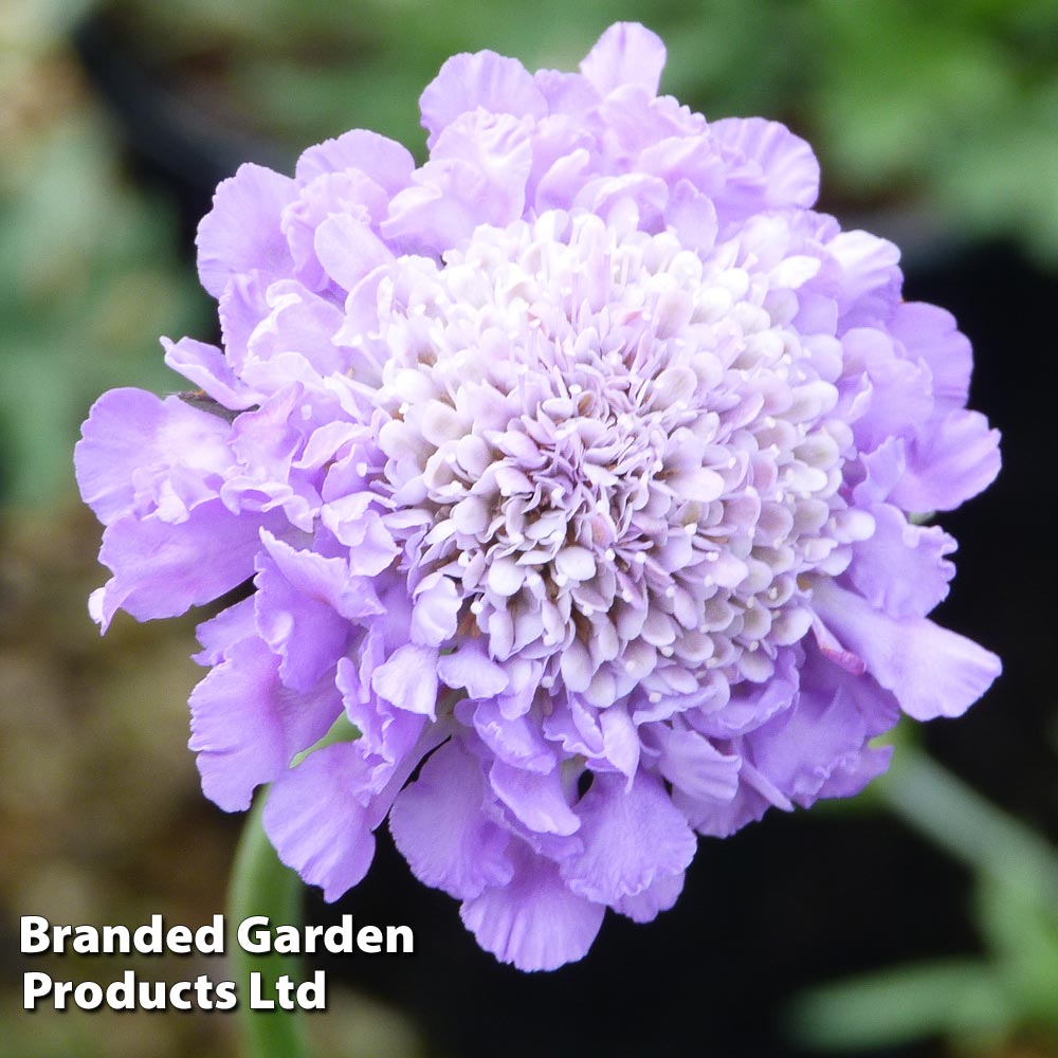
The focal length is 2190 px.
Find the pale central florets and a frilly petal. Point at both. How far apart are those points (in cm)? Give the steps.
Pale central florets: pixel (613, 451), depth ≈ 12.6 cm
Frilly petal: pixel (910, 655), depth ≈ 12.9 cm
Gap across the image ≈ 2.1 cm
Depth gap = 12.9 - 12.6 = 0.3 cm
Total distance = √(gap across the image² + depth gap²) = √(2.1² + 0.3²) = 2.1 cm
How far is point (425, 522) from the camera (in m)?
0.125
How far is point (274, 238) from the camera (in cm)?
13.1
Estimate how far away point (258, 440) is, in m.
0.123
